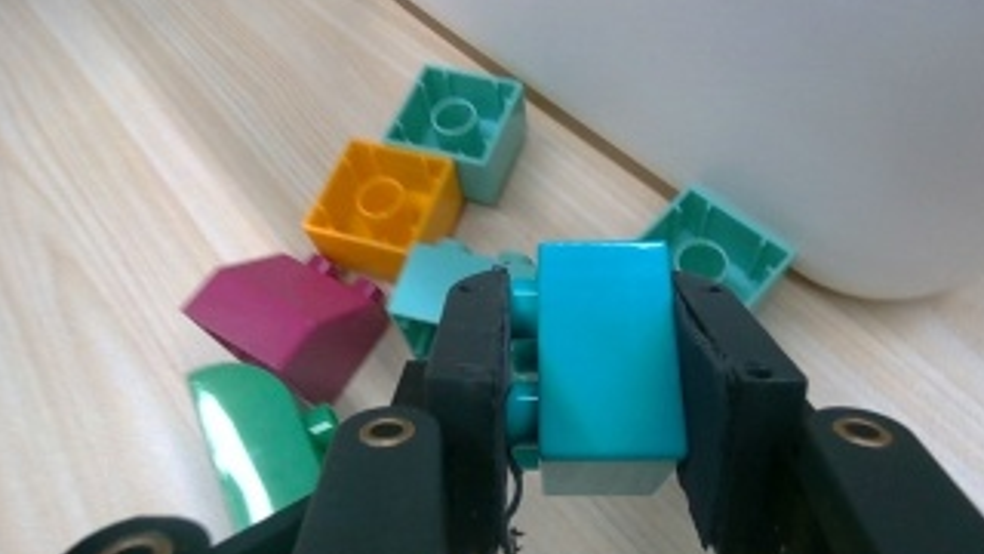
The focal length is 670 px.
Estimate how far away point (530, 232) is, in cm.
19.5
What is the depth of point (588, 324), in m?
0.096
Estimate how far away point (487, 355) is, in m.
0.078
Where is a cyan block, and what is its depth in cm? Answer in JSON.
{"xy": [610, 352], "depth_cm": 9.4}
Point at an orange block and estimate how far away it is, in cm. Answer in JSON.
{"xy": [382, 201], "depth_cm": 18.4}
